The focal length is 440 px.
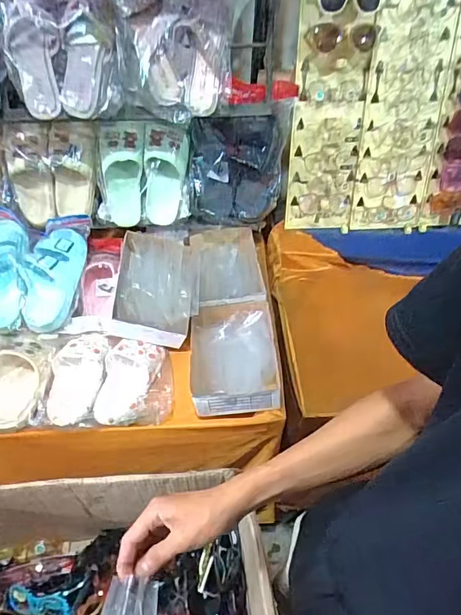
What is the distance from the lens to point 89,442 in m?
0.800

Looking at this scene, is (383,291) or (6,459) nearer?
(6,459)

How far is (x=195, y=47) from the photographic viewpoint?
2.795 ft

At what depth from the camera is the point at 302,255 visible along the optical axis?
108.9cm

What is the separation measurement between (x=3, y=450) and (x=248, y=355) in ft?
1.635

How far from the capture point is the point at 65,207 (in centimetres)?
103.2

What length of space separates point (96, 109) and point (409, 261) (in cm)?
78.1

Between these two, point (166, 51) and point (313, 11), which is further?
point (313, 11)

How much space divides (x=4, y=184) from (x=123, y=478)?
683 mm

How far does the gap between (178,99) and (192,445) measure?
0.656 m

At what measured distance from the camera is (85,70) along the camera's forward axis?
83.2 centimetres

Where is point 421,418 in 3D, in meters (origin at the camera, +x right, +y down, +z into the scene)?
(0.196, 0.115, 0.445)

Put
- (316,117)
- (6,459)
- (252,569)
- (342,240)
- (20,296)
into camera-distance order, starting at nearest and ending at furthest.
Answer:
(252,569), (6,459), (20,296), (316,117), (342,240)

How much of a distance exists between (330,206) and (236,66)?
1.412 feet

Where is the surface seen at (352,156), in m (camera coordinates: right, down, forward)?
(0.277, -0.337, 1.056)

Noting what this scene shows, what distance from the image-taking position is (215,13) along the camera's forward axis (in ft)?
2.730

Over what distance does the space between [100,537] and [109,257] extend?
2.060ft

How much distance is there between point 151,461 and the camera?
0.881 metres

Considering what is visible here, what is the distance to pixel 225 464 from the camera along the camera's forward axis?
0.901 metres

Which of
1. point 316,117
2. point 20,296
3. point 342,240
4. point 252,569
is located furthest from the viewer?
point 342,240

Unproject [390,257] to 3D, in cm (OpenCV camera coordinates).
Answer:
(39.6, -11.8, 112.2)

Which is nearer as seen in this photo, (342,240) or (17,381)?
(17,381)

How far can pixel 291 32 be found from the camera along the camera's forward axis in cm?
107.5
